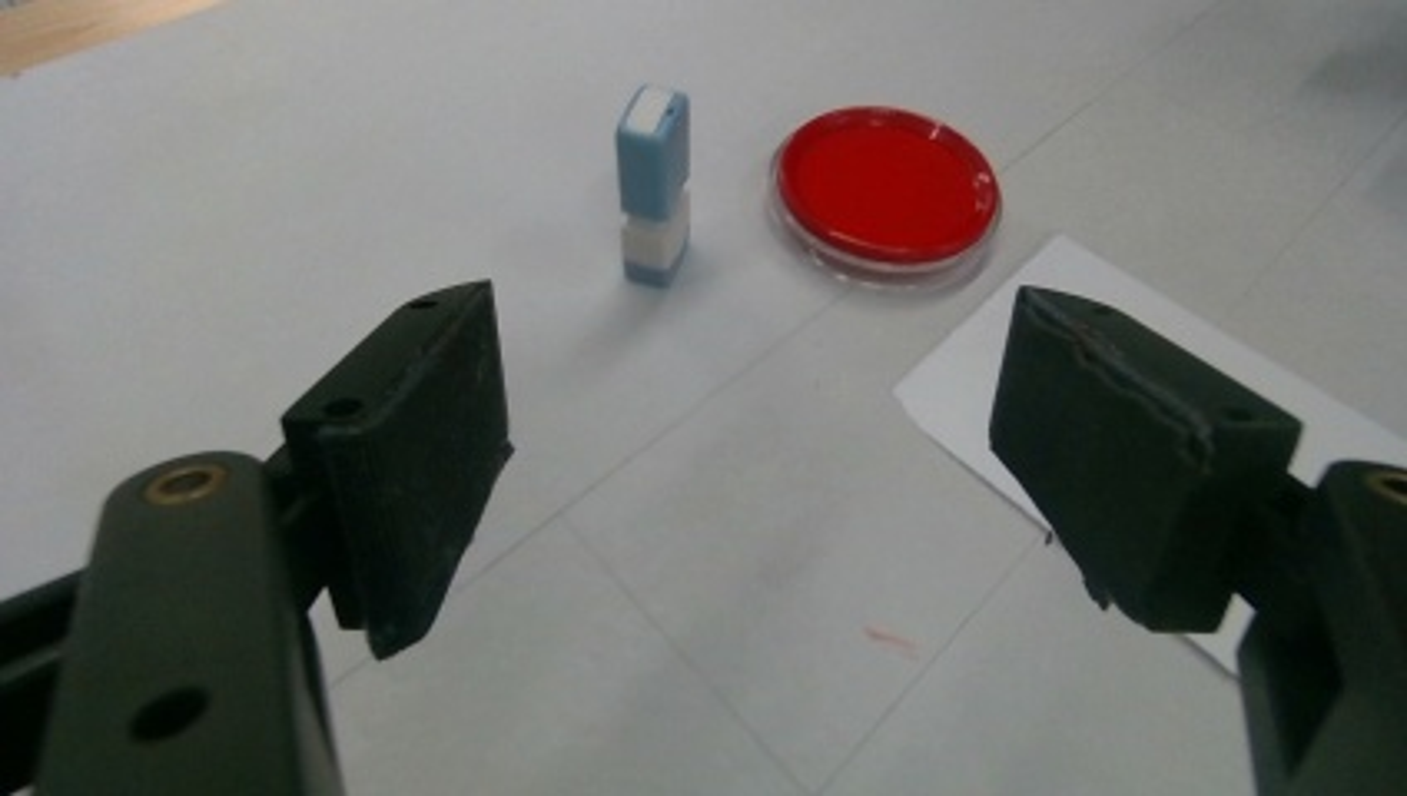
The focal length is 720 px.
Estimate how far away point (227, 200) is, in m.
0.248
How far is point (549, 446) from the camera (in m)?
0.202
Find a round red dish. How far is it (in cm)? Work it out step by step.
Position in the image: (887, 187)
Endpoints: (778, 190), (1000, 190)
Size in pixels = 1000 - 778 = 222 px
True size ≈ 7.6 cm
Depth = focal length × true size / size in pixels = 720 × 7.6 / 222 = 24.6 cm
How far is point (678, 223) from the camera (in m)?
0.222
